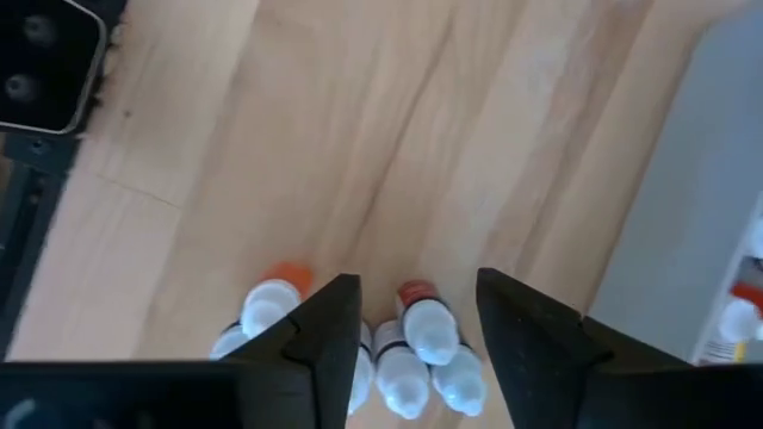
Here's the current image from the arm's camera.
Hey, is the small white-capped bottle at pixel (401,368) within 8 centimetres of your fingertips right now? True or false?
True
